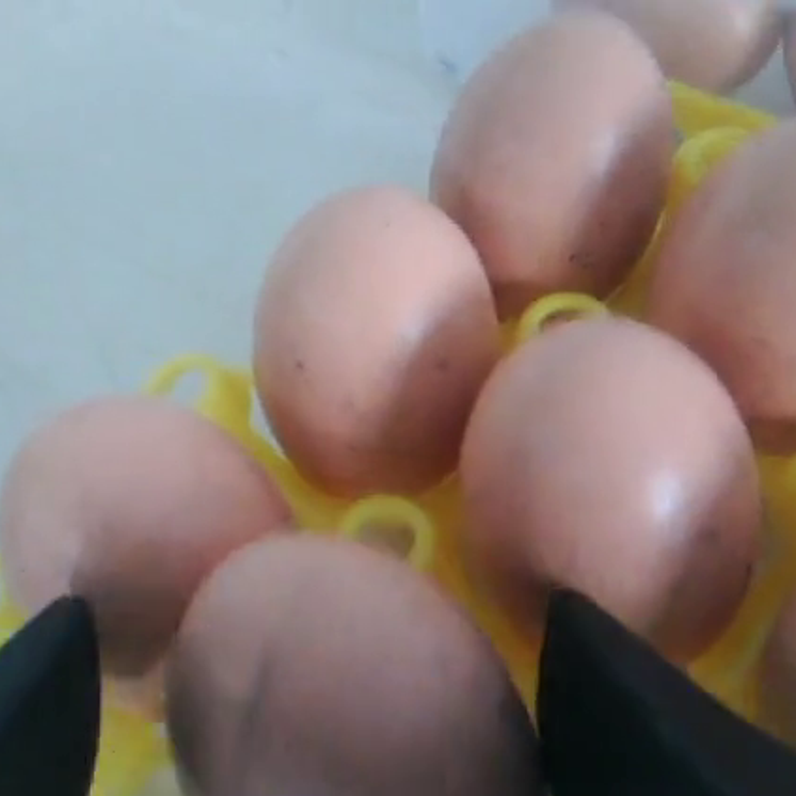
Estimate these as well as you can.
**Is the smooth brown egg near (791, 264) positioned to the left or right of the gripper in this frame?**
Right

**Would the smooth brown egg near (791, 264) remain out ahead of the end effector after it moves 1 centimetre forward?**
Yes

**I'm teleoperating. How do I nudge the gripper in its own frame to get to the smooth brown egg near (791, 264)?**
Right 6.5 cm, up 4.6 cm, forward 2.6 cm

